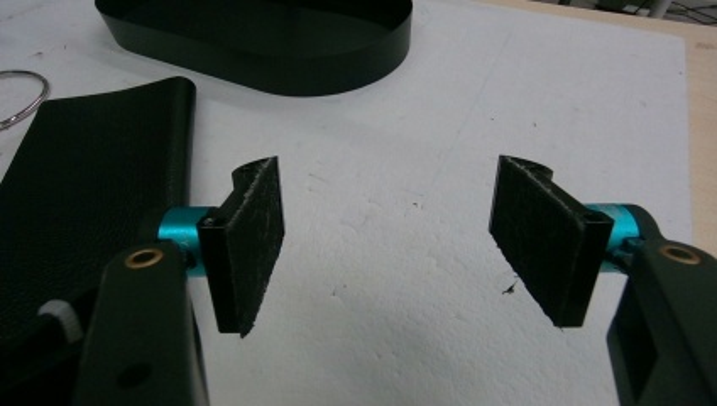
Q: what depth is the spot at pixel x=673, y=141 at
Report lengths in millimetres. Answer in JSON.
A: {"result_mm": 210}
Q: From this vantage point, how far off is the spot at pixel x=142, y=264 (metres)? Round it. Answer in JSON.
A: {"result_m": 0.07}
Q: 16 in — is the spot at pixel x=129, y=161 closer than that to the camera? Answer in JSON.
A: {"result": true}
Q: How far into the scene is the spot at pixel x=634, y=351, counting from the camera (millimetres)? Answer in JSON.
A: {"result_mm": 65}
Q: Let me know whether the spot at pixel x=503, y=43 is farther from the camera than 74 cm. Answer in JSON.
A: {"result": false}
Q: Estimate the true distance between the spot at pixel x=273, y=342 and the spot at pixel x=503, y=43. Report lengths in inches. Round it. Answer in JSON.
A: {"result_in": 11}
